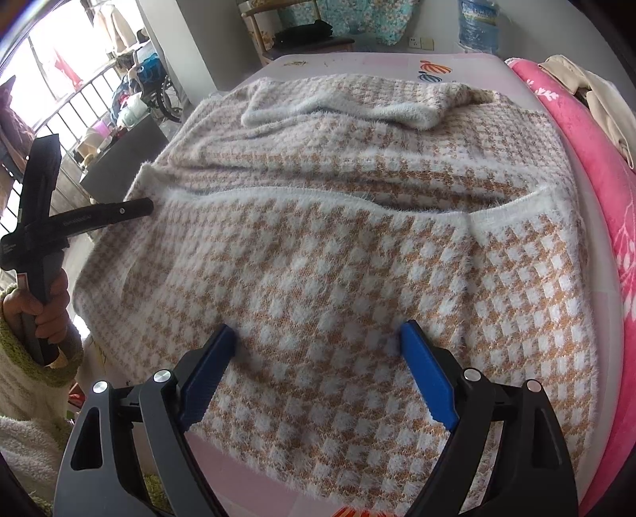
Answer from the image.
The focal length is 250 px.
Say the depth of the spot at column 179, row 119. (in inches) 57.3 in or so.
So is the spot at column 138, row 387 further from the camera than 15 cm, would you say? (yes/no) no
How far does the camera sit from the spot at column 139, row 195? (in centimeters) Its depth is about 21.6 cm.
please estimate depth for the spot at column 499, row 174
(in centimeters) Maybe 11.1 cm.
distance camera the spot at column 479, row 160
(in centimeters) About 12.2 cm from the camera.
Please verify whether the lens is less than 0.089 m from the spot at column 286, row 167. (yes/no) no
